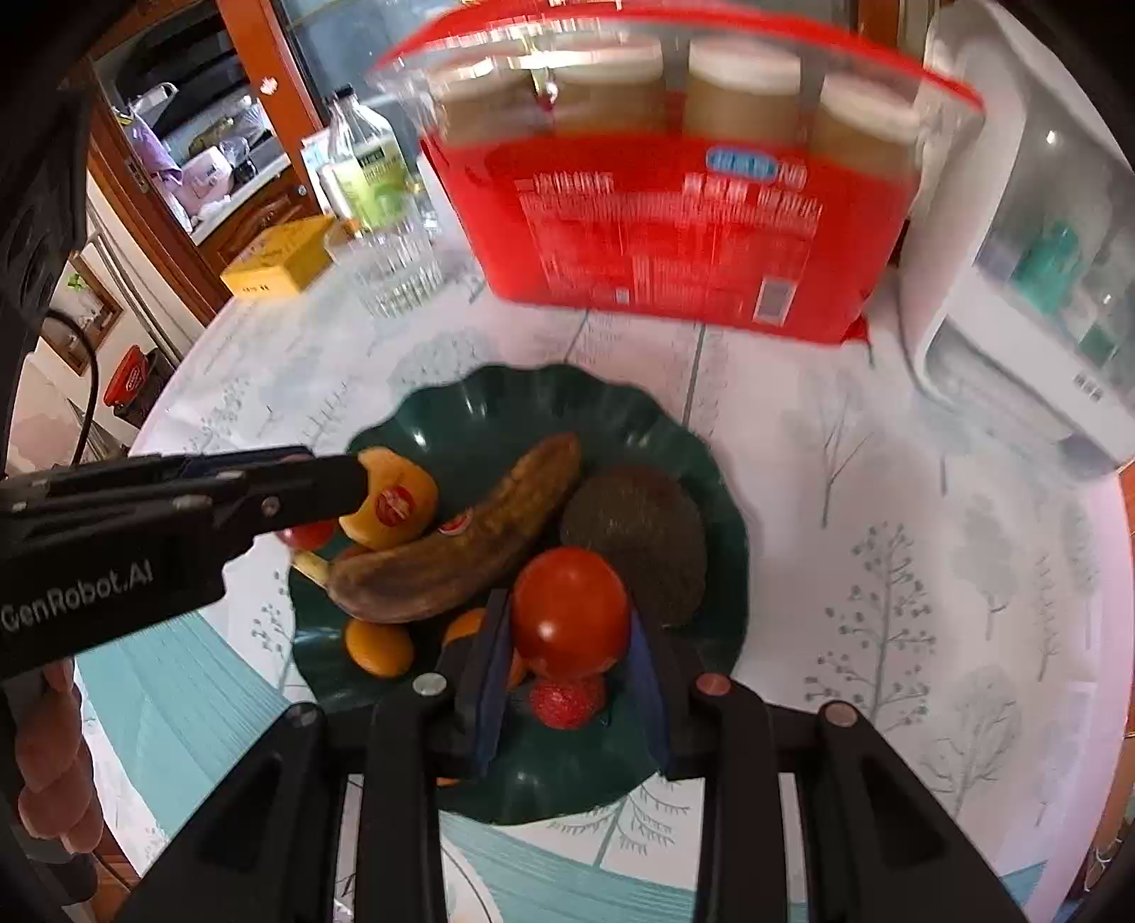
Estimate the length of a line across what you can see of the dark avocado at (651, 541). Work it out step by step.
Actual size ≈ 6.7 cm
Edges: (583, 481), (705, 588)
Size in the image = √((705 − 583)² + (588 − 481)²) = 162 px
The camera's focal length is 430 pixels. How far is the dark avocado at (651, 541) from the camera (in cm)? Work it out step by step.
Depth = focal length × actual size ÷ size in the image = 430 × 6.7 ÷ 162 = 17.8 cm
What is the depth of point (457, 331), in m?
0.309
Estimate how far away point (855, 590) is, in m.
0.190
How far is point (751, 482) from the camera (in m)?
0.226
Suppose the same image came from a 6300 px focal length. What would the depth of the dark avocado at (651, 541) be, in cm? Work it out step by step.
Depth = focal length × actual size ÷ size in the image = 6300 × 6.7 ÷ 162 = 260.6 cm
